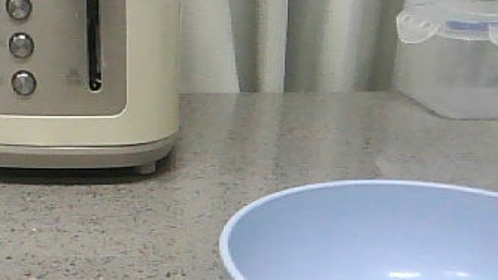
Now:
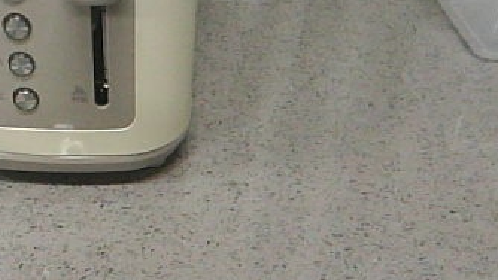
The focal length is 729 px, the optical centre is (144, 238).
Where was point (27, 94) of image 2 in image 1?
[25, 77]
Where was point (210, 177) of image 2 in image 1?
[200, 180]
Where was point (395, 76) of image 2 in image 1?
[369, 127]
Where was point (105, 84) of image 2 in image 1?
[98, 67]
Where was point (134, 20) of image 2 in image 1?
[125, 0]
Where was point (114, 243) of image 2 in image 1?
[106, 216]
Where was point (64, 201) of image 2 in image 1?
[57, 194]
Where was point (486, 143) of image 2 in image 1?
[462, 161]
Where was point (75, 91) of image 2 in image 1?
[70, 73]
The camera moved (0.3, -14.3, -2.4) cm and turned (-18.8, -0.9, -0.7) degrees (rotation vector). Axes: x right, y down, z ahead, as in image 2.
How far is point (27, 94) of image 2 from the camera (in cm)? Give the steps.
Same point in image 1: (25, 77)
Lens distortion: small
Corrected for the turn = (25, 77) rotated by (18.8, 0.9, 0.7) degrees = (25, -205)
Shift in y = -205 - 94 = -299 px
Pixels from centre = -205 - 238 = -443 px
Depth = (focal length · move down - pixels from centre · move ahead) / shift = (729 · (-14.3) - (-443) · (-2.4)) / (-299) = (-10424.7 - 1063.2) / (-299) = -11487.9 / (-299) = 38.4 cm
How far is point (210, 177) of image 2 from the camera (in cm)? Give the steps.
Same point in image 1: (200, 180)
Lens distortion: small
Corrected for the turn = (200, 180) rotated by (18.8, 0.9, 0.7) degrees = (219, -76)
Shift in y = -76 - 177 = -253 px
Pixels from centre = -76 - 238 = -314 px
Depth = (focal length · move down - pixels from centre · move ahead) / shift = (729 · (-14.3) - (-314) · (-2.4)) / (-253) = (-10424.7 - 753.6) / (-253) = -11178.3 / (-253) = 44.2 cm
